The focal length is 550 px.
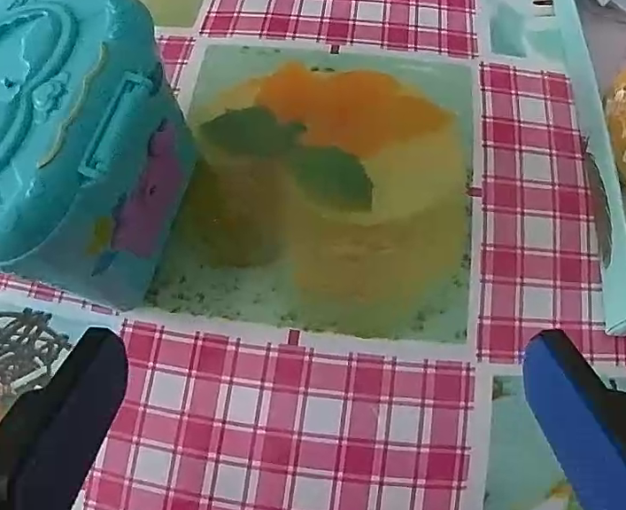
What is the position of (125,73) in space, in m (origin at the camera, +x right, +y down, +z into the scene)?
(-0.046, -0.043, 0.121)

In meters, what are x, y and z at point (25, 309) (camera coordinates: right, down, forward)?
(-0.111, 0.024, 0.189)

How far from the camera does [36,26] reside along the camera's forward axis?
0.386 ft

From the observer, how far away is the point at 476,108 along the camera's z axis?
206 mm

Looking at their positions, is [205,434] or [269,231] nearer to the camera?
[205,434]

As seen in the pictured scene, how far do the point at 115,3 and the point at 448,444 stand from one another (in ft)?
0.538

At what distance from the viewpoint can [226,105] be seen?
212 millimetres

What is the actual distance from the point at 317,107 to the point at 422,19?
0.068 metres

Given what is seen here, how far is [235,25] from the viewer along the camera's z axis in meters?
0.226

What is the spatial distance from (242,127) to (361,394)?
0.362ft

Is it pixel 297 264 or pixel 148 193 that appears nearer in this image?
pixel 148 193

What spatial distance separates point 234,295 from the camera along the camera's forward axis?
0.618ft

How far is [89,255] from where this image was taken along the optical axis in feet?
0.443

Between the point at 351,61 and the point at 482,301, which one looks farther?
the point at 351,61

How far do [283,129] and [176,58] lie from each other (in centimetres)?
6.2

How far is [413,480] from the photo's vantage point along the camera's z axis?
0.163m

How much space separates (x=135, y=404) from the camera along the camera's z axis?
6.92 inches

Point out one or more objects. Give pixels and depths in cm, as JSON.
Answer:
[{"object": "shallow teal-rimmed tray", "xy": [591, 74], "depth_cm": 17.5}, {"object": "teal plastic case", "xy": [24, 128], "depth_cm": 11.1}]
